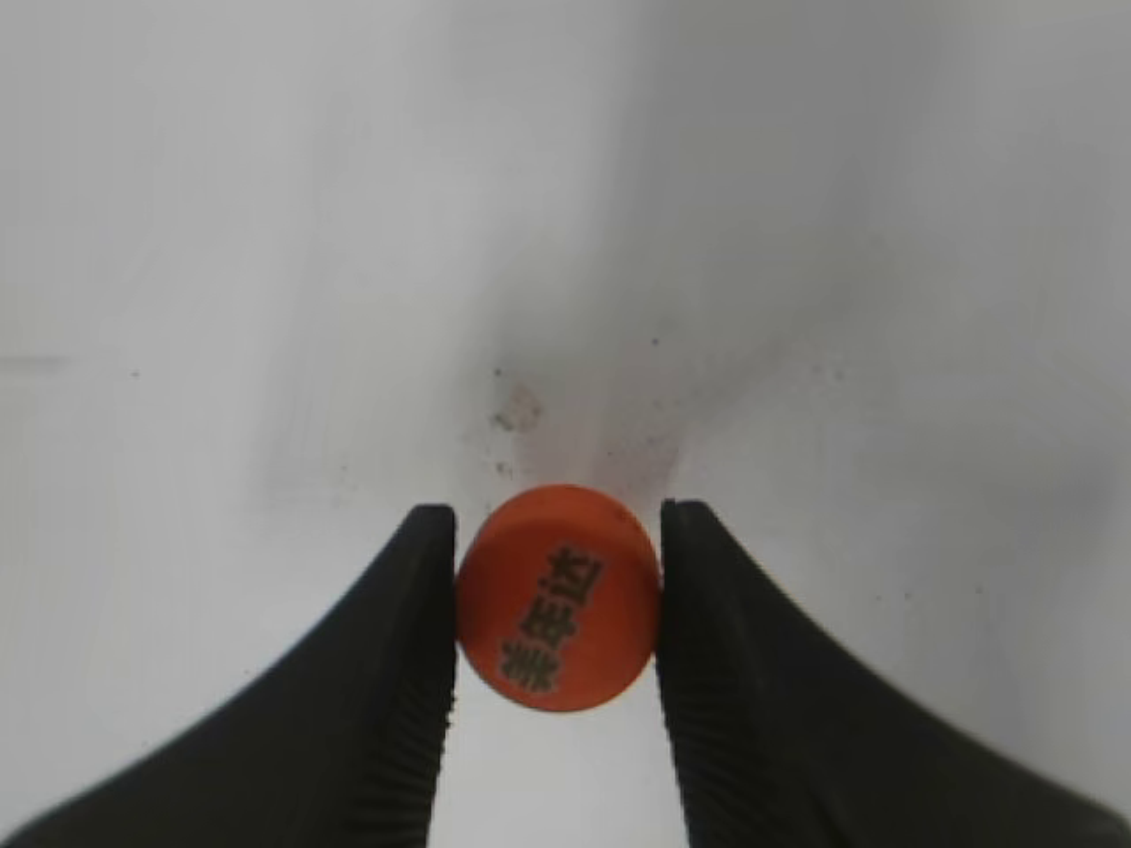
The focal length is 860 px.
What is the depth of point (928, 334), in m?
0.141
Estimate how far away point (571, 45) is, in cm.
14.1
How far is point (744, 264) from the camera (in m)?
0.143
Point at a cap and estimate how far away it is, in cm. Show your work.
Position in the image: (561, 599)
Opposite edges: (558, 484), (558, 712)
Size in pixels = 712 − 484 = 228 px
Actual size ≈ 2.9 cm
Depth = focal length × actual size ÷ size in pixels = 860 × 2.9 ÷ 228 = 10.9 cm
